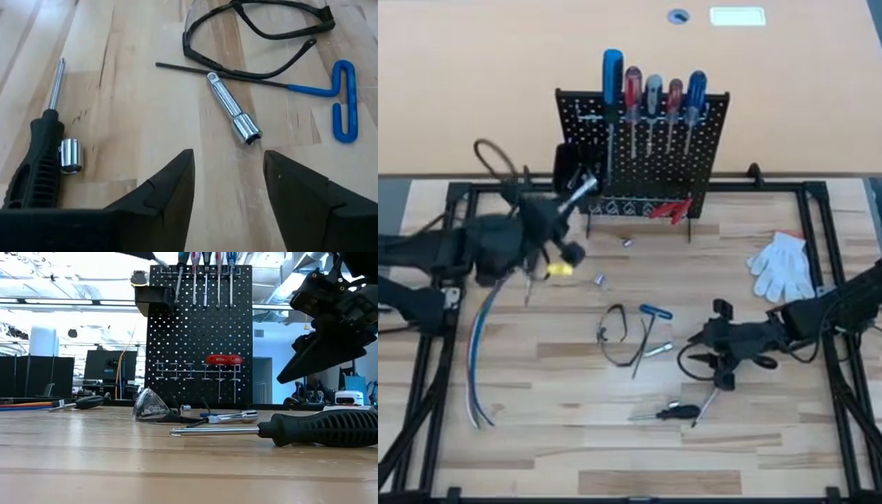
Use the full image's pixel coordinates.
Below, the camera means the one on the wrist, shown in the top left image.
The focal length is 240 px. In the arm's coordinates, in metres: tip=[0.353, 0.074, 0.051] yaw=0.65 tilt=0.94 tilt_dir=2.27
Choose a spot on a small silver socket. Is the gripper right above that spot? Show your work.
Small silver socket: pixel (70, 155)
Where the gripper would land: (229, 196)
Error right in the image ≈ -0.109 m
Error up in the image ≈ 0.025 m
Image right, in the arm's axes = (cos(yaw), sin(yaw)) = (cos(0.65), sin(0.65)) = (0.796, 0.605)
Image up, in the arm's axes = (-sin(yaw), cos(yaw)) = (-0.605, 0.796)
Move = error right * image right + error up * image up = -0.109 * (0.796, 0.605) + 0.025 * (-0.605, 0.796) = (-0.102, -0.046) m
Goal = tip + move = (0.353, 0.074) + (-0.102, -0.046) = (0.251, 0.028) m
Distance to move = sqrt((-0.102)^2 + (-0.046)^2) = 0.112 m
Lined up (within 0.02 m)? 0.112 >= 0.02, so no
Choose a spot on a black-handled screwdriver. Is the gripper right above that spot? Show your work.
Black-handled screwdriver: pixel (37, 167)
Where the gripper would land: (229, 196)
Error right in the image ≈ -0.122 m
Error up in the image ≈ 0.013 m
Image right, in the arm's axes = (cos(yaw), sin(yaw)) = (cos(0.65), sin(0.65)) = (0.796, 0.605)
Image up, in the arm's axes = (-sin(yaw), cos(yaw)) = (-0.605, 0.796)
Move = error right * image right + error up * image up = -0.122 * (0.796, 0.605) + 0.013 * (-0.605, 0.796) = (-0.105, -0.063) m
Goal = tip + move = (0.353, 0.074) + (-0.105, -0.063) = (0.248, 0.011) m
Distance to move = sqrt((-0.105)^2 + (-0.063)^2) = 0.122 m
Lined up (within 0.02 m)? 0.122 >= 0.02, so no
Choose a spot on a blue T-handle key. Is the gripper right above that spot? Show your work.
Blue T-handle key: pixel (351, 101)
Where the gripper would land: (229, 196)
Error right in the image ≈ 0.098 m
Error up in the image ≈ 0.071 m
Image right, in the arm's axes = (cos(yaw), sin(yaw)) = (cos(0.65), sin(0.65)) = (0.796, 0.605)
Image up, in the arm's axes = (-sin(yaw), cos(yaw)) = (-0.605, 0.796)
Move = error right * image right + error up * image up = 0.098 * (0.796, 0.605) + 0.071 * (-0.605, 0.796) = (0.035, 0.116) m
Goal = tip + move = (0.353, 0.074) + (0.035, 0.116) = (0.388, 0.190) m
Distance to move = sqrt(0.035^2 + 0.116^2) = 0.121 m
Lined up (within 0.02 m)? 0.121 >= 0.02, so no
